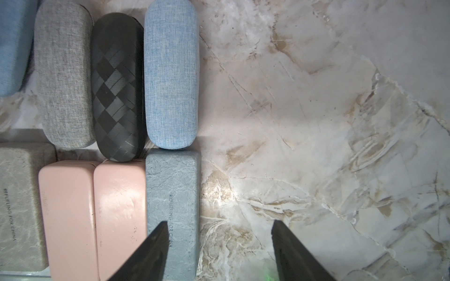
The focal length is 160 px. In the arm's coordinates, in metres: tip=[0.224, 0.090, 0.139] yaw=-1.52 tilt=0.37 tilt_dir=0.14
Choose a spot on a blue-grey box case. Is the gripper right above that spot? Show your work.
Blue-grey box case: at (173, 194)
Where the gripper would land: (225, 169)
Error right in the image ≈ -0.064 m
Error up in the image ≈ -0.022 m
Image right, in the arm's axes = (cos(yaw), sin(yaw)) = (cos(-1.52), sin(-1.52)) = (0.051, -0.999)
Image up, in the arm's axes = (-sin(yaw), cos(yaw)) = (0.999, 0.051)
Move = error right · image right + error up · image up = -0.064 · (0.051, -0.999) + (-0.022) · (0.999, 0.051) = (-0.025, 0.063) m
Goal = tip + move = (0.224, 0.090) + (-0.025, 0.063) = (0.199, 0.153) m
Length of the move = √((-0.025)² + 0.063²) = 0.068 m
Lined up (within 0.02 m)? 0.068 ≥ 0.02, so no
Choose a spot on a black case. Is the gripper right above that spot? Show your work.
Black case: at (116, 85)
Where the gripper would land: (225, 169)
Error right in the image ≈ -0.120 m
Error up in the image ≈ 0.098 m
Image right, in the arm's axes = (cos(yaw), sin(yaw)) = (cos(-1.52), sin(-1.52)) = (0.051, -0.999)
Image up, in the arm's axes = (-sin(yaw), cos(yaw)) = (0.999, 0.051)
Move = error right · image right + error up · image up = -0.120 · (0.051, -0.999) + 0.098 · (0.999, 0.051) = (0.092, 0.125) m
Goal = tip + move = (0.224, 0.090) + (0.092, 0.125) = (0.316, 0.215) m
Length of the move = √(0.092² + 0.125²) = 0.155 m
Lined up (within 0.02 m)? 0.155 ≥ 0.02, so no
